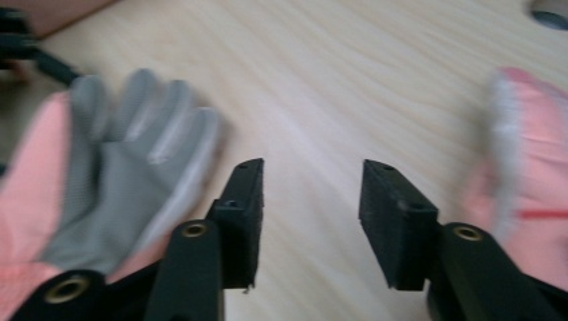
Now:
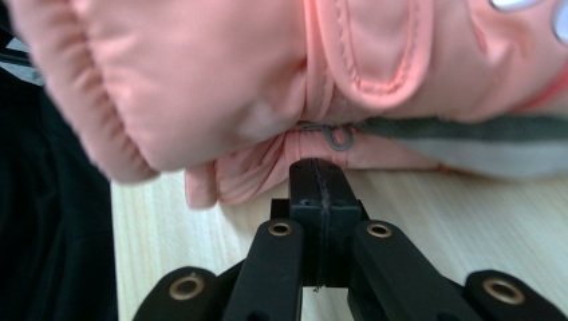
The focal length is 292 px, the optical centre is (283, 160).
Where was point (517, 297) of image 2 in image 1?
on the gripper
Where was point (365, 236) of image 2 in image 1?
on the gripper
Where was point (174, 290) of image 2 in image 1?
on the gripper
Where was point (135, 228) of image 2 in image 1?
out of view
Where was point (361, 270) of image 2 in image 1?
on the gripper
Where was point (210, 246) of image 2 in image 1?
out of view
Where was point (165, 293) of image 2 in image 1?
on the gripper
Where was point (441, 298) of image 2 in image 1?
on the gripper
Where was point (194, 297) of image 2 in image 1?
on the gripper
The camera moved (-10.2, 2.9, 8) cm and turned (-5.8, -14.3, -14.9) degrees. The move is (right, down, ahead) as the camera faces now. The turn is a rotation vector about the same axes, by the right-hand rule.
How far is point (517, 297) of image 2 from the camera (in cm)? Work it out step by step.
In image 1: it moves with the camera, so can't triangulate
Depth by eye ≈ 5.1 cm
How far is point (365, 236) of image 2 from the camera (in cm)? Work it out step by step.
In image 1: it moves with the camera, so can't triangulate
Depth by eye ≈ 6.6 cm
